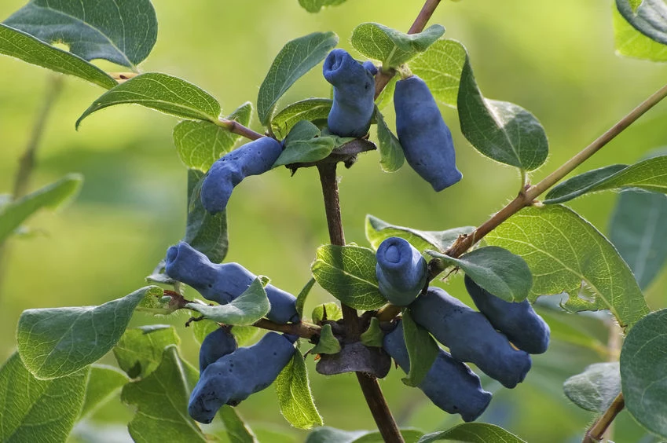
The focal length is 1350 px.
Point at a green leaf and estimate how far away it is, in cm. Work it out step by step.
Position in the image: (571, 261)
Edges: (510, 217), (645, 313)
Size in the image = √((645 − 510)² + (313 − 217)²) = 166 px
Real size ≈ 2.9 cm
Distance = focal length × real size / size in the image = 1350 × 2.9 / 166 = 23.6 cm
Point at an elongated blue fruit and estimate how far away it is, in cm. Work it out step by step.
Position in the image: (225, 280)
Edges: (166, 257), (297, 313)
Size in the image = √((297 − 166)² + (313 − 257)²) = 142 px
Real size ≈ 2.3 cm
Distance = focal length × real size / size in the image = 1350 × 2.3 / 142 = 21.9 cm
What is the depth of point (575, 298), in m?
0.243
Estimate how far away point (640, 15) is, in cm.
24.0
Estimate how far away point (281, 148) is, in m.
0.219
